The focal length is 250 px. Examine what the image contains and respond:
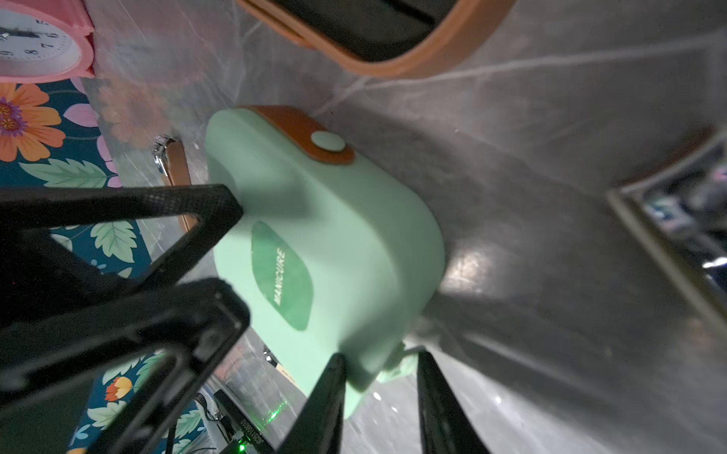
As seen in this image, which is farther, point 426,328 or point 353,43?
point 426,328

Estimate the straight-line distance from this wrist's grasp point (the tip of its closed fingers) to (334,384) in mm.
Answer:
17

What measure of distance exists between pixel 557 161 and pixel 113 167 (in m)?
0.574

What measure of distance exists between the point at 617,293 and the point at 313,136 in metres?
0.094

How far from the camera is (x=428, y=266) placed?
79 mm

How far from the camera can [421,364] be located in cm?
8.6

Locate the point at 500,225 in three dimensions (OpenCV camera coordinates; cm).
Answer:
(3.8, 0.0, 7.3)

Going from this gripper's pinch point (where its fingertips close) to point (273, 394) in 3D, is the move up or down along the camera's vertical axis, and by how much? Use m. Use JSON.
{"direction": "down", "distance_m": 0.096}

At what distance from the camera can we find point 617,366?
67 mm

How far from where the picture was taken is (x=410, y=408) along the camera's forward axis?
0.122m

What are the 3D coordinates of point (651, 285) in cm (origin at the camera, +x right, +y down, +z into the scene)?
(6.5, 1.3, 5.8)

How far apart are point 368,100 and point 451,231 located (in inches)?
1.91

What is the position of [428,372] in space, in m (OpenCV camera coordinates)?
(0.020, 0.044, 0.082)

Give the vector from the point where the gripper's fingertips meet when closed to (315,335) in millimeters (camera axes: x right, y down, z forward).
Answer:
(-21, -9, 6)

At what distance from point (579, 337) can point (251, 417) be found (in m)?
0.364

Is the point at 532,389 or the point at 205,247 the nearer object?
the point at 532,389

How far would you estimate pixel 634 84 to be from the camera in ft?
0.165

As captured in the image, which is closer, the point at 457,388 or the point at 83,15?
the point at 457,388

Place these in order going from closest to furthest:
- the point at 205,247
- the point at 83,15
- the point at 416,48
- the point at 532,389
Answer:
the point at 416,48 → the point at 532,389 → the point at 205,247 → the point at 83,15

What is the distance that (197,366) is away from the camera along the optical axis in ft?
0.213

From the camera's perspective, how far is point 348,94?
0.089 metres

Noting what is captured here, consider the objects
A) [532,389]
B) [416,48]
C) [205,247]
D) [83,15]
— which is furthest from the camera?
[83,15]

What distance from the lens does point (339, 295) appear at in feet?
0.279

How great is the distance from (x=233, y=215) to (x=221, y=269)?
1.93 inches

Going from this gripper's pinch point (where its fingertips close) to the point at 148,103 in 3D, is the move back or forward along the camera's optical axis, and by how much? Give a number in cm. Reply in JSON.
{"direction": "forward", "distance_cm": 10.4}

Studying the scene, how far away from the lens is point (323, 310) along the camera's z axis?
3.65 inches

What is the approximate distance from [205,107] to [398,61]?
0.136 metres
